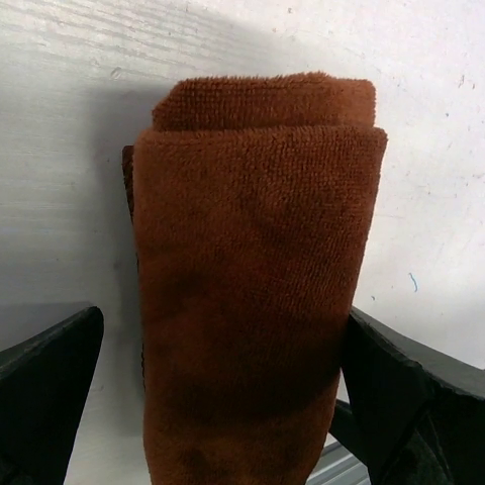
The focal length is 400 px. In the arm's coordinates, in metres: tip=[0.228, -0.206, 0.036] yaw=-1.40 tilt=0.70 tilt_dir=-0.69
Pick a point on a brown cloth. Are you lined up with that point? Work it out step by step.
Brown cloth: at (253, 196)
Going straight down, the gripper lands at: (219, 310)
Gap right in the picture ≈ -0.006 m (measured in the arm's xy plane; from this camera angle, the point appears right of the landing spot)
Gap up in the picture ≈ 0.053 m
Picture right, in the arm's axes = (cos(yaw), sin(yaw)) = (cos(-1.40), sin(-1.40)) = (0.170, -0.985)
Picture up, in the arm's axes = (-sin(yaw), cos(yaw)) = (0.985, 0.170)
Move = gap right × picture right + gap up × picture up = -0.006 × (0.170, -0.985) + 0.053 × (0.985, 0.170) = (0.051, 0.015) m
New position = tip + move = (0.228, -0.206) + (0.051, 0.015) = (0.279, -0.191) m
Distance to move = √(0.051² + 0.015²) = 0.053 m
Lined up (within 0.02 m)? 0.053 ≥ 0.02, so no
